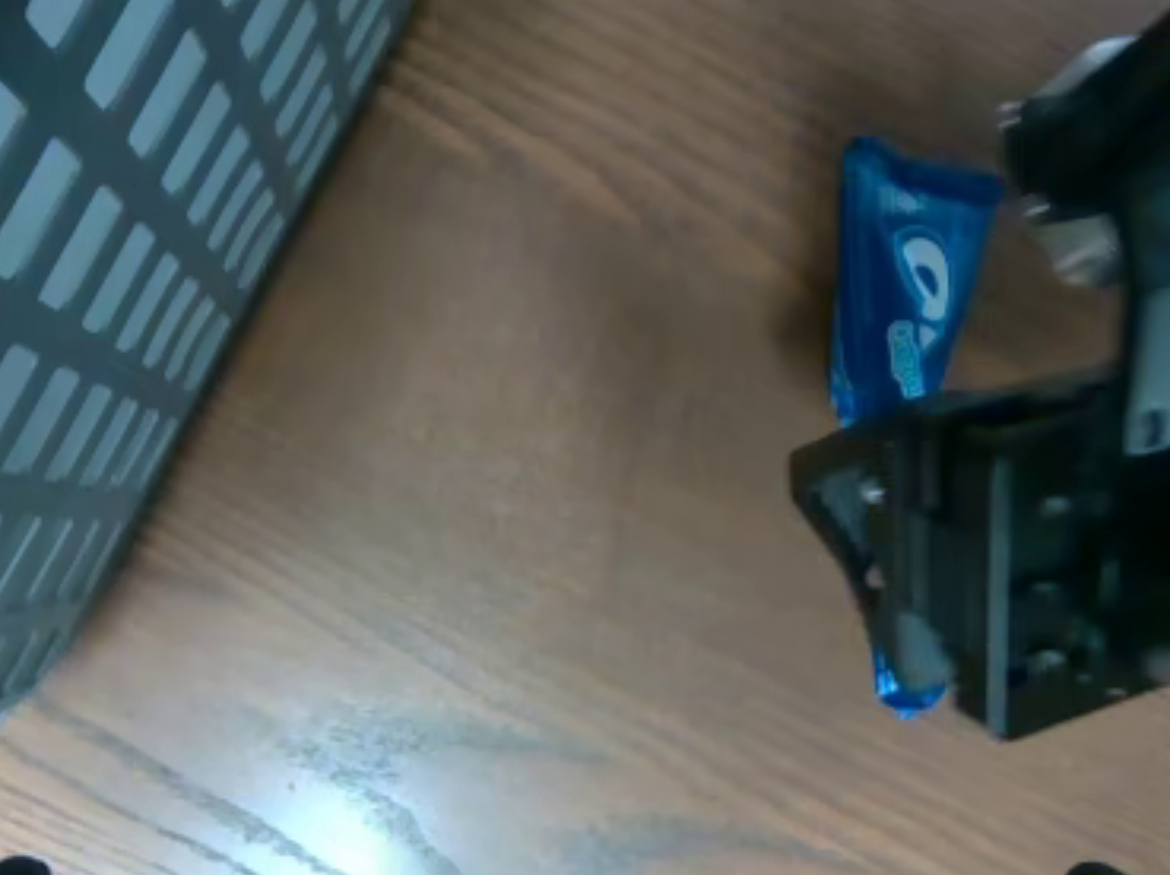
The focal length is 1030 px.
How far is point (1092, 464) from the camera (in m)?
0.198
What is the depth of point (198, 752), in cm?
35.9
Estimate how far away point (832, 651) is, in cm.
36.9
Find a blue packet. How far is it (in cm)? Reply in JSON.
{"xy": [914, 204], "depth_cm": 32.9}
